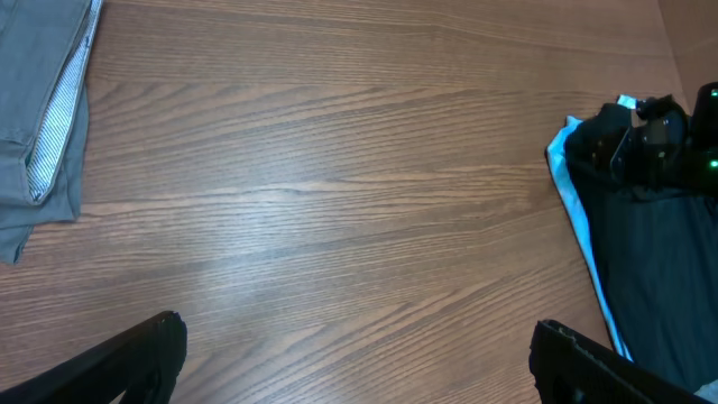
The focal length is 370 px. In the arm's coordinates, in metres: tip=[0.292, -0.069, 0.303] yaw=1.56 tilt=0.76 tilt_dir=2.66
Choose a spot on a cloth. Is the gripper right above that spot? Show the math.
Cloth: at (48, 27)
Where the gripper would land: (238, 290)
Gap right in the picture ≈ -0.173 m
Gap up in the picture ≈ 0.215 m
Picture right, in the arm's axes = (cos(yaw), sin(yaw)) = (cos(1.56), sin(1.56)) = (0.011, 1.000)
Picture up, in the arm's axes = (-sin(yaw), cos(yaw)) = (-1.000, 0.011)
Move = gap right · picture right + gap up · picture up = -0.173 · (0.011, 1.000) + 0.215 · (-1.000, 0.011) = (-0.217, -0.171) m
Goal = tip + move = (0.292, -0.069) + (-0.217, -0.171) = (0.075, -0.240) m
Length of the move = √((-0.217)² + (-0.171)²) = 0.276 m
Lined up (within 0.02 m)? 0.276 ≥ 0.02, so no
